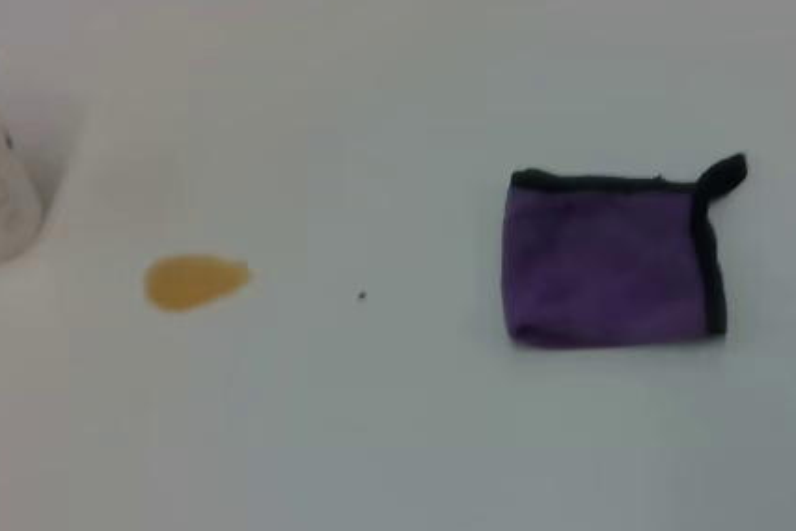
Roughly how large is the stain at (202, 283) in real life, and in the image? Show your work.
Real size ≈ 5.5 cm
Opposite edges: (144, 283), (245, 283)
Size in the image = 245 − 144 = 101 px
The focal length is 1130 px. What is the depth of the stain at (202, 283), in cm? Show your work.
Distance from the camera = focal length × real size ÷ size in the image = 1130 × 5.5 ÷ 101 = 61.5 cm
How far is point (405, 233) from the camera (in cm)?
62.0
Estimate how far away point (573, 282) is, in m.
0.577
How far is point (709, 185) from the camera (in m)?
0.617
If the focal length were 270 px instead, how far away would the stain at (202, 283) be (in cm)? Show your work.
Distance from the camera = focal length × real size ÷ size in the image = 270 × 5.5 ÷ 101 = 14.7 cm
